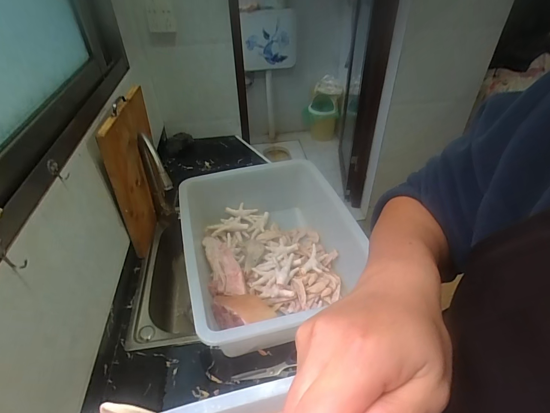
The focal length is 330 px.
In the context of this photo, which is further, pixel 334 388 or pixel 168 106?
pixel 168 106

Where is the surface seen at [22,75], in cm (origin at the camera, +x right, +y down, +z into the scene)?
(-40.3, -20.9, 52.4)

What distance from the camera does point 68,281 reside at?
53.2cm

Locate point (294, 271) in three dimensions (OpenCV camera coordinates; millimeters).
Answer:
(46, 150, 759)

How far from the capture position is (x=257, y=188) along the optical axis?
3.101 feet

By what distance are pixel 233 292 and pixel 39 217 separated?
40.1 cm

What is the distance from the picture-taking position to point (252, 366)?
0.653 meters

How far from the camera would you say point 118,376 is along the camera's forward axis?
25.30 inches

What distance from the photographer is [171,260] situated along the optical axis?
1004mm

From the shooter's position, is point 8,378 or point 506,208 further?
point 8,378

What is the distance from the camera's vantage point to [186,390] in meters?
0.629

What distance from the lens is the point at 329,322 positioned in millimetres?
177

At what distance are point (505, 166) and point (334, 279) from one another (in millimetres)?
566

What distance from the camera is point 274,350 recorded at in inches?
26.48

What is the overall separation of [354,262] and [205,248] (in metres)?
0.376

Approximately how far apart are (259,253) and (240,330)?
11.31 inches

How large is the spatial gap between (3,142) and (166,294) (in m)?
0.670

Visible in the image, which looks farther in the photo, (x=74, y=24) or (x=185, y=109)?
(x=185, y=109)

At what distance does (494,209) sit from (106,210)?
694mm

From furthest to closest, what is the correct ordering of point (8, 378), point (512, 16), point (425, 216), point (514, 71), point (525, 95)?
point (514, 71) > point (512, 16) > point (8, 378) > point (425, 216) > point (525, 95)

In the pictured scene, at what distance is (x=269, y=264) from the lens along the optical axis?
0.774m

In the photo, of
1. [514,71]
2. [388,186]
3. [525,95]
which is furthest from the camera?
[388,186]

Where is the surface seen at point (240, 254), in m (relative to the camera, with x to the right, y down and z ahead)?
(-0.090, 0.126, 0.856)
